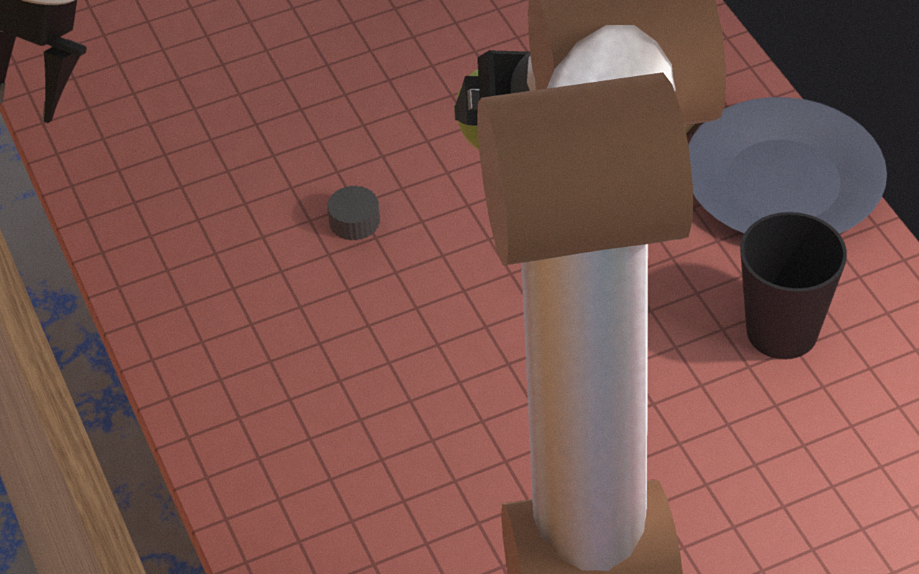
I want to know how far the cap @ <353, 212> is from the camera. Give it in meters.
=> 1.86 metres
Find the real distance, not the image one, between the plate @ <786, 163> and the cup @ <790, 265>. Give it in meters.
=> 0.17 metres
How far from the camera would you say the spot at <805, 300> is? Give it in meters.
=> 1.69 metres
how far is it the cap @ <353, 212> to the spot at <579, 382>
Give it in meters.
=> 0.61 metres
Let me check the distance from the spot at <805, 300> to the spot at <772, 131>. Give it in meters.
=> 0.28 metres
Find the depth of the cup @ <790, 265>. Give it in meters.
=> 1.77 metres
Estimate depth: the plate @ <786, 163>. Give it in meters.
=> 1.91 metres
